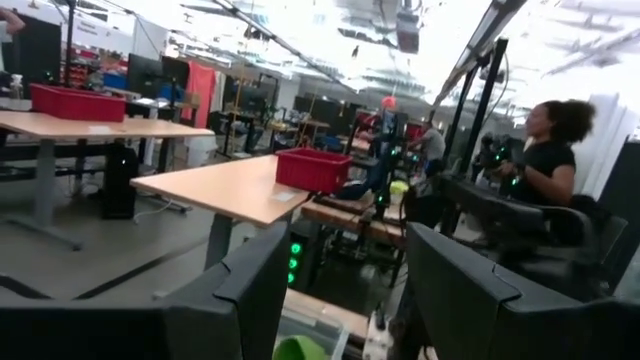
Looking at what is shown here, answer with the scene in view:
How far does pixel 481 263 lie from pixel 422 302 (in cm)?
2.4

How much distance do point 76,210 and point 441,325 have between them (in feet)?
12.086

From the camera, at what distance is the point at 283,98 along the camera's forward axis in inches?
215.39

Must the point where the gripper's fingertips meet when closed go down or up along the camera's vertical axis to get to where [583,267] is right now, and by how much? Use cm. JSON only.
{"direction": "down", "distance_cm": 8.1}

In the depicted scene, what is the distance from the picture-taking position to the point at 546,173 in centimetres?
178.2

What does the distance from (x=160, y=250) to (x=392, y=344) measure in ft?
7.926

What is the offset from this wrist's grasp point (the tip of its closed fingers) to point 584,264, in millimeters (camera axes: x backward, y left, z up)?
(-268, -299, -78)

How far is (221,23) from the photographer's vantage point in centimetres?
519.2

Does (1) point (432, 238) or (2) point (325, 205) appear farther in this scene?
(2) point (325, 205)

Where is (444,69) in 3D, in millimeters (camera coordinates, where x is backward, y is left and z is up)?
(-5025, -1908, 1764)

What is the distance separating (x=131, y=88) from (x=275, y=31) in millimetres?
2487

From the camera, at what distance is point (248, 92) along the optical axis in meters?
5.389

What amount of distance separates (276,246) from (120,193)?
11.350 ft

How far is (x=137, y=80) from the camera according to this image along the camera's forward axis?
12.294ft

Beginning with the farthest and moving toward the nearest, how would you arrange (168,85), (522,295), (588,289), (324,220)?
1. (168,85)
2. (324,220)
3. (588,289)
4. (522,295)

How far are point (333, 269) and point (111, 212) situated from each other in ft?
6.939

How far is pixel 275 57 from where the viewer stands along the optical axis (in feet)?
17.563

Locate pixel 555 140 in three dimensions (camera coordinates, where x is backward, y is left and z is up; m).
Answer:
(-1.853, -1.349, 0.243)

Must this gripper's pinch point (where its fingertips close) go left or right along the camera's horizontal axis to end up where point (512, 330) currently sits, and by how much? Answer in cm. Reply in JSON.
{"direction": "right", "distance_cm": 2.3}

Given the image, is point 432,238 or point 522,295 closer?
point 522,295

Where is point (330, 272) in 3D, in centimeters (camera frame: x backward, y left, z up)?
(-278.6, -7.2, -77.3)

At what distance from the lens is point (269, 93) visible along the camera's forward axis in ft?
17.848

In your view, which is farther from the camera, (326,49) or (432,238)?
(326,49)

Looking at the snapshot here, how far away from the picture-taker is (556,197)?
5.616 ft

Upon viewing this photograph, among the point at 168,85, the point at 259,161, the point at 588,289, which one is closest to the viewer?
the point at 588,289

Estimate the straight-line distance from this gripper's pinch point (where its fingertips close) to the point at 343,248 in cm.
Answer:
275.3

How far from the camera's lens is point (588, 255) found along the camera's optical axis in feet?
1.270
